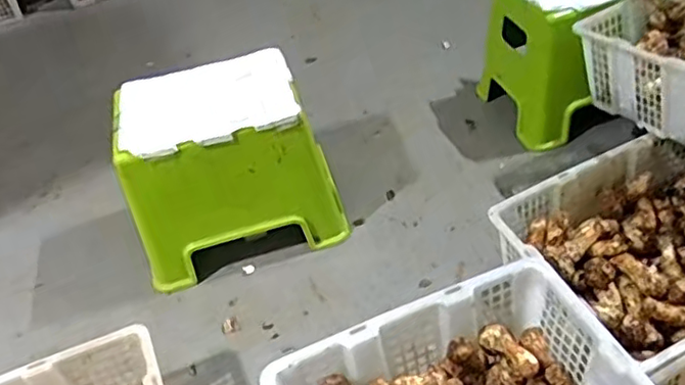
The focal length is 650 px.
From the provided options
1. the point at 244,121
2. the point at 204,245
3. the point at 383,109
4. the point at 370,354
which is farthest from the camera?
the point at 383,109

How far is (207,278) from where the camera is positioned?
1.228m

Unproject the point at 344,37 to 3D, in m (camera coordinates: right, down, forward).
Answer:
(0.005, -0.415, 1.754)

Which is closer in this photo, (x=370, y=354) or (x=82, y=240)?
(x=370, y=354)

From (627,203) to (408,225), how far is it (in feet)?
1.300

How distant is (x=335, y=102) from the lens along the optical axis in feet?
5.104

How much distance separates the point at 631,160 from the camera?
107.4cm

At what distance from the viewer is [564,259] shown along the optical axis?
99.5cm

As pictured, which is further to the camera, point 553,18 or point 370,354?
point 553,18

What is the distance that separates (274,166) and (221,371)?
0.346 meters

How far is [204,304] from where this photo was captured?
1.187m

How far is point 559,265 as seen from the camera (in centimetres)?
99.8

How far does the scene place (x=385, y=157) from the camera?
140.5 centimetres

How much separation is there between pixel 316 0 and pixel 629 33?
1.027m

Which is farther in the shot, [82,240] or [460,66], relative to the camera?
[460,66]

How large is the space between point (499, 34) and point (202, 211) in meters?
0.717

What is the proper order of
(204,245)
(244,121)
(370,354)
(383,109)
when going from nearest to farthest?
(370,354) < (244,121) < (204,245) < (383,109)

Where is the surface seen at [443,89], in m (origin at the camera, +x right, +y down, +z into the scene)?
(0.233, -0.238, 1.496)

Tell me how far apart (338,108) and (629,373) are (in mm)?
1054

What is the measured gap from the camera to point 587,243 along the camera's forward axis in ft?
3.253

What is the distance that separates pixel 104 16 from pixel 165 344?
1345 millimetres

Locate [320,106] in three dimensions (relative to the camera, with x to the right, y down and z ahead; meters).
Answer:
(-0.052, -0.207, 1.585)

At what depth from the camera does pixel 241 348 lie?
1.089m
